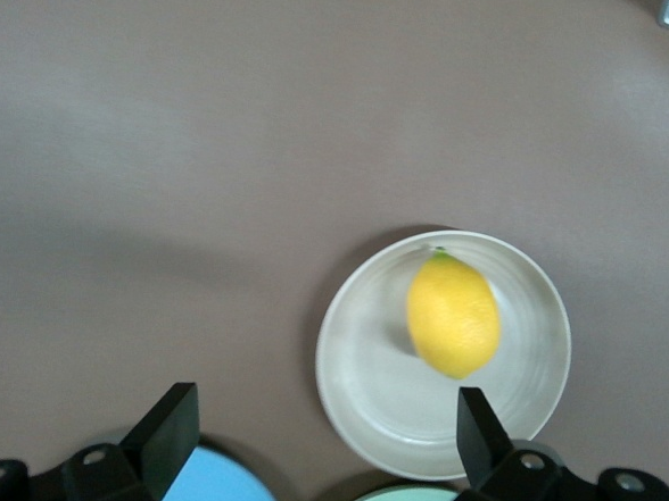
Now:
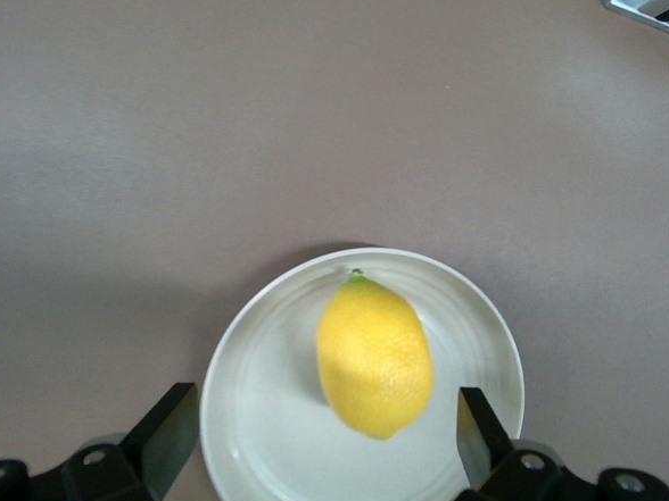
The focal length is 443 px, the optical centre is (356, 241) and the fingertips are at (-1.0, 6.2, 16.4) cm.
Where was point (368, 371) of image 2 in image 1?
[453, 324]
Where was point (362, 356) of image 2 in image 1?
[448, 313]
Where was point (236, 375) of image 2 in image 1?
[340, 327]
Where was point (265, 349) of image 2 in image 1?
[363, 308]
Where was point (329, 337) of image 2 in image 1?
[420, 299]
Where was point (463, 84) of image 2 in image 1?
[529, 92]
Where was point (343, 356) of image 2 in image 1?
[433, 313]
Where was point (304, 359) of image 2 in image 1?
[393, 316]
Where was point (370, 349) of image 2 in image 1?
[455, 308]
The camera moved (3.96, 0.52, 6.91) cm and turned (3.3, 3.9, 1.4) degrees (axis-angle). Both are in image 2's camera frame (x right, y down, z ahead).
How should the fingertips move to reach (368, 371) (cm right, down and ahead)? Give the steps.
Same point in image 1: (453, 324)
Lens distortion: small
Without the rotation = (453, 324) rotated by (-3.3, -3.9, -1.4) degrees = (425, 347)
Disparity in x = 425 - 368 = 57 px
Pixels from centre = 425 - 356 = 69 px
Depth = (focal length · move right - pixels from centre · move ahead) / disparity = (443 · 3.96 - 69 · 6.91) / 57 = (1754.28 - 476.79) / 57 = 1277.49 / 57 = 22.4 cm
Right of the camera = (x - centre x) · depth / focal length = (368 - 356) · 22.4 / 443 = 0.6 cm
Down from the camera = (y - centre y) · depth / focal length = (371 - 241) · 22.4 / 443 = 6.6 cm
From the fingertips = (right, down, depth) - fingertips = (0.6, 6.6, 22.4) - (-1.0, 6.2, 16.4) = (1.6, 0.4, 6.0) cm
Between the fingers? no
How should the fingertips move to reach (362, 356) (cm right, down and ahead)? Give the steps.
Same point in image 1: (448, 313)
Lens distortion: small
Without the rotation = (448, 313) rotated by (-3.3, -3.9, -1.4) degrees = (420, 337)
Disparity in x = 420 - 362 = 58 px
Pixels from centre = 420 - 356 = 64 px
Depth = (focal length · move right - pixels from centre · move ahead) / disparity = (443 · 3.96 - 64 · 6.91) / 58 = (1754.28 - 442.24) / 58 = 1312.04 / 58 = 22.6 cm
Right of the camera = (x - centre x) · depth / focal length = (362 - 356) · 22.6 / 443 = 0.3 cm
Down from the camera = (y - centre y) · depth / focal length = (356 - 241) · 22.6 / 443 = 5.9 cm
From the fingertips = (right, down, depth) - fingertips = (0.3, 5.9, 22.6) - (-1.0, 6.2, 16.4) = (1.3, -0.3, 6.2) cm
Between the fingers? no
